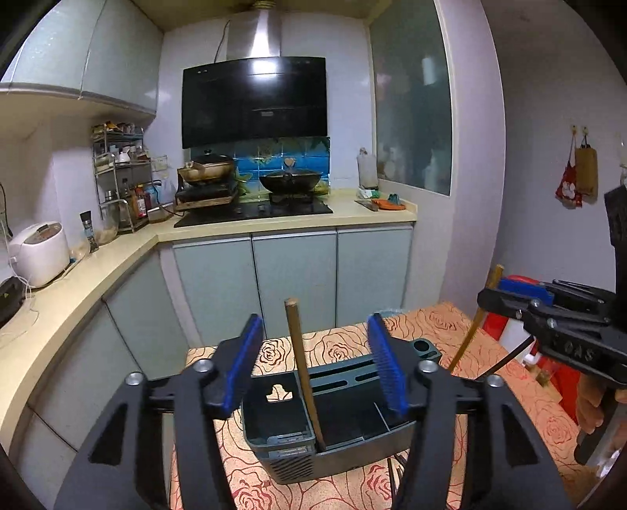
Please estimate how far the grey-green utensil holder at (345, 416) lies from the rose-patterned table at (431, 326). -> 14.5 in
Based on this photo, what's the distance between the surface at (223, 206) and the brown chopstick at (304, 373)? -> 47.2 in
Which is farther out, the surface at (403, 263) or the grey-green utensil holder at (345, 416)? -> The surface at (403, 263)
